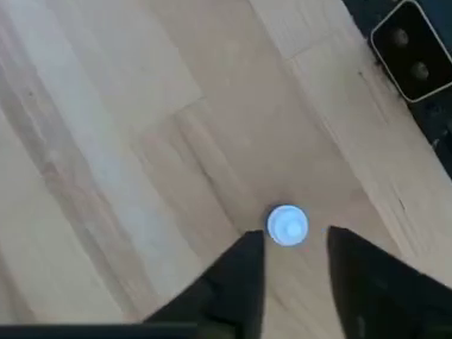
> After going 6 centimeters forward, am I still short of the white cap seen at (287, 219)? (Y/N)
N
